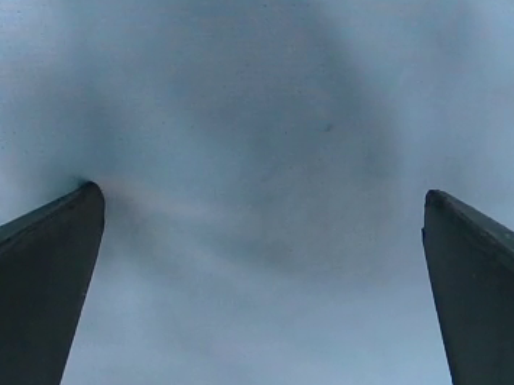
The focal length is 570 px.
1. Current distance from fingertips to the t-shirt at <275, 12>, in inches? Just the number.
1.9
